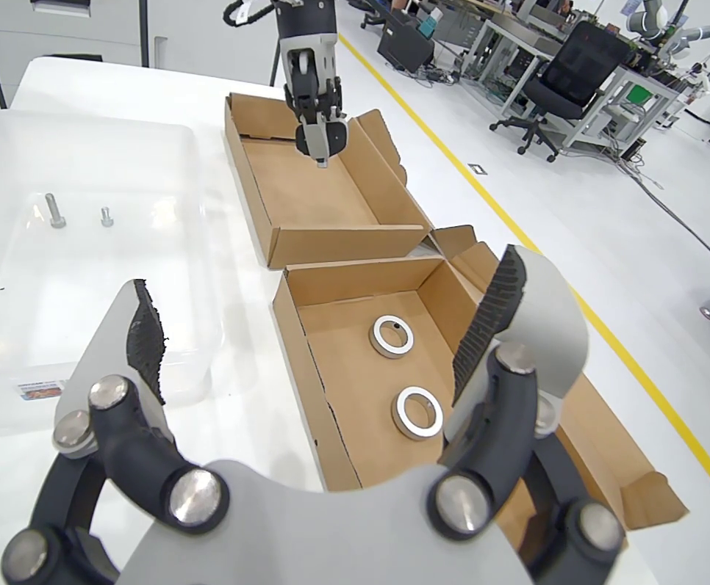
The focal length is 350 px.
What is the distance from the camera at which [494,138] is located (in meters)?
3.028

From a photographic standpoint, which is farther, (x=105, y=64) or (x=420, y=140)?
(x=420, y=140)

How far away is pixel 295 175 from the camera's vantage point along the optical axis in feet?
1.856

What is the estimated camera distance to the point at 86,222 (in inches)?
14.65

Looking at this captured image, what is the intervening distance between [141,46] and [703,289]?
360.5 cm

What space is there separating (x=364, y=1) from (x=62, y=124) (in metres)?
5.094

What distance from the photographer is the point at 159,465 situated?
6.5 cm

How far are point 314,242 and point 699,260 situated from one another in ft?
12.320

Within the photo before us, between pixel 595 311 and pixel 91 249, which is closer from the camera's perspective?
pixel 91 249

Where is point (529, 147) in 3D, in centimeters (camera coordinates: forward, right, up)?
(317.2, 157.9, 132.1)

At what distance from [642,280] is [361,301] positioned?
265.8cm

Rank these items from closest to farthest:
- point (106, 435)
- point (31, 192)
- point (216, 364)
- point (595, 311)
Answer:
point (106, 435) < point (216, 364) < point (31, 192) < point (595, 311)

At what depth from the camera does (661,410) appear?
5.460 ft

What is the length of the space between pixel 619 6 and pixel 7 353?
539.1cm

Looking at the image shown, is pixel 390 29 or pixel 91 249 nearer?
pixel 91 249

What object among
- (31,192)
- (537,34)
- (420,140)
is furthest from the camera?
(537,34)

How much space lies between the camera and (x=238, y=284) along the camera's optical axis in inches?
15.67

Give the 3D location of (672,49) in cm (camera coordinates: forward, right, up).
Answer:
(321.5, 317.6, 239.2)

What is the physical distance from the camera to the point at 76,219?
14.60 inches

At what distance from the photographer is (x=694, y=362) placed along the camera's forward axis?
1.973m

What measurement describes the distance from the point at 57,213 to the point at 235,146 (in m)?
0.240

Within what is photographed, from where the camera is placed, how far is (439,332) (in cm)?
45.9

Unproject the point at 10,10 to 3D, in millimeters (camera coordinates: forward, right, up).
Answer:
(658, -795, 648)
